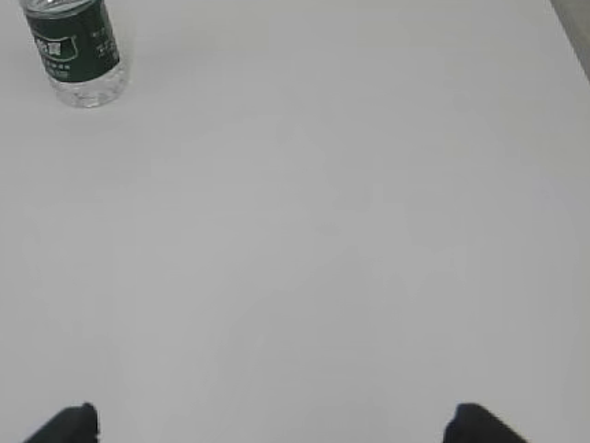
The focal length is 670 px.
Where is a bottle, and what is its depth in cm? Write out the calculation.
Pixel: (76, 44)
Edge pixels: (37, 50), (112, 27)
Apparent size = √((112 − 37)² + (50 − 27)²) = 78 px
Actual size ≈ 5.8 cm
Distance = focal length × actual size / apparent size = 670 × 5.8 / 78 = 49.8 cm
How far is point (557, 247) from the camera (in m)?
0.436
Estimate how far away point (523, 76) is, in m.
0.551
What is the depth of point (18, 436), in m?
0.364
